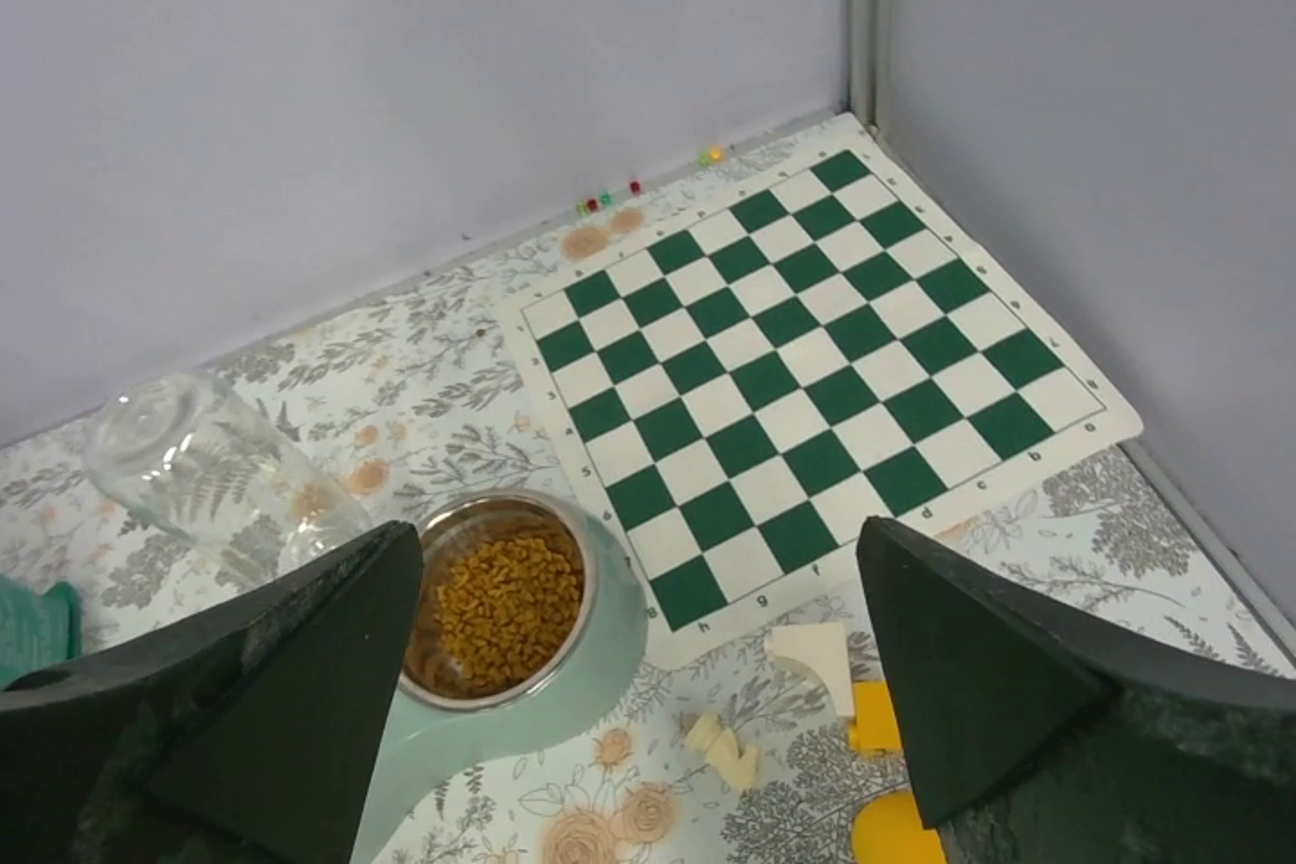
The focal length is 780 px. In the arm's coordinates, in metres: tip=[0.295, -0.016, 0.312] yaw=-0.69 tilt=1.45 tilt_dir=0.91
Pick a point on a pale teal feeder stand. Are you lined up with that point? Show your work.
Pale teal feeder stand: pixel (447, 733)
Where the gripper would land if lowered vertically: (779, 787)
Offset right in the image ≈ -0.170 m
Offset up in the image ≈ 0.026 m
Image right, in the arm's axes = (cos(yaw), sin(yaw)) = (cos(-0.69), sin(-0.69)) = (0.771, -0.637)
Image up, in the arm's axes = (-sin(yaw), cos(yaw)) = (0.637, 0.771)
Move = offset right * image right + offset up * image up = -0.170 * (0.771, -0.637) + 0.026 * (0.637, 0.771) = (-0.115, 0.128) m
Goal = tip + move = (0.295, -0.016) + (-0.115, 0.128) = (0.180, 0.112) m
Length of the move = sqrt((-0.115)^2 + 0.128^2) = 0.172 m
Lined up (within 0.02 m)? 0.172 >= 0.02, so no
